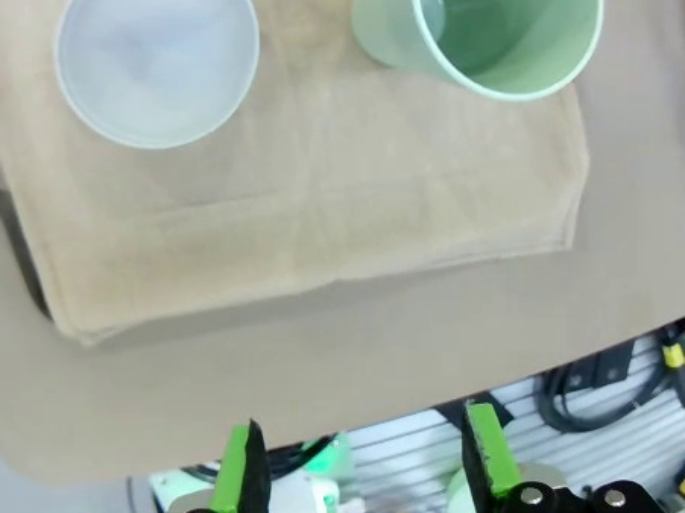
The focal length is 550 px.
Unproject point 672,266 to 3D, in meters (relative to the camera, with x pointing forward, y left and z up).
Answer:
(0.482, -0.328, -0.012)

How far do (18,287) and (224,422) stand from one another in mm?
196

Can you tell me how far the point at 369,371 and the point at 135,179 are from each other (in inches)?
9.62

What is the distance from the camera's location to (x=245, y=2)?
28.9 cm

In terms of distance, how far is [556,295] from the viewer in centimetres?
47.1

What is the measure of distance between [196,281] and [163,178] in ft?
0.243

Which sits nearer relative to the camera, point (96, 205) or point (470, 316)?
point (96, 205)

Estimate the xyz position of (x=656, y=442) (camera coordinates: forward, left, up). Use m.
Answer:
(0.794, -0.533, -0.317)

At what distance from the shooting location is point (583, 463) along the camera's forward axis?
0.759m

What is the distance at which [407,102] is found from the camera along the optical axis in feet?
1.226

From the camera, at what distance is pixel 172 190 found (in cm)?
34.9

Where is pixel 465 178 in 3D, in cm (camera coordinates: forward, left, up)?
(39.8, -9.1, 5.7)

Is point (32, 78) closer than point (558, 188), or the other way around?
point (32, 78)

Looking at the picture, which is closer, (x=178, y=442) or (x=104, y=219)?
(x=104, y=219)

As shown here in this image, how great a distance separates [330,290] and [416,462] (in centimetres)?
37.8

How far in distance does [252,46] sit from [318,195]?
11.9cm

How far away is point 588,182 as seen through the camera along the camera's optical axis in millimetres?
431

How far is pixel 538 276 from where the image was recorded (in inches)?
18.30

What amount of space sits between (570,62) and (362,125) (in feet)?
0.603

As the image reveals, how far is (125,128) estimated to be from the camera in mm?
310

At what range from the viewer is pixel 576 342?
1.602 ft
